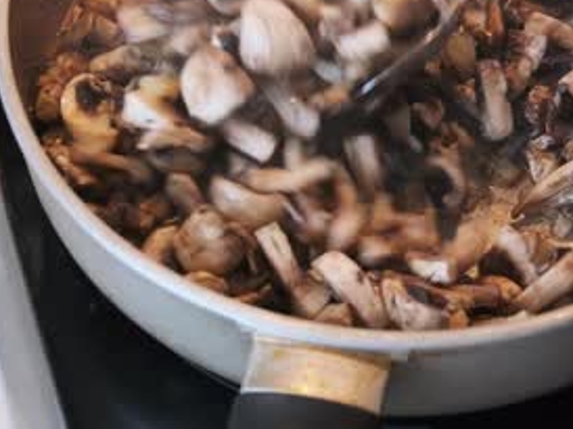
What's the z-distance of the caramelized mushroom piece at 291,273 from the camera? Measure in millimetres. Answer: 549
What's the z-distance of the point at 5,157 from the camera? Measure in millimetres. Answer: 593
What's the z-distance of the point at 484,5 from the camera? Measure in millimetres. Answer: 646
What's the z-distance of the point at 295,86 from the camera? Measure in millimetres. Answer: 595
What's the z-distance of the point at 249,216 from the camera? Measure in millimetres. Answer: 567
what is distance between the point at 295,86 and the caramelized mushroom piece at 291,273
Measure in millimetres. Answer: 71
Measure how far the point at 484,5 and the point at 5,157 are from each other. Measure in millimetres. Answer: 169
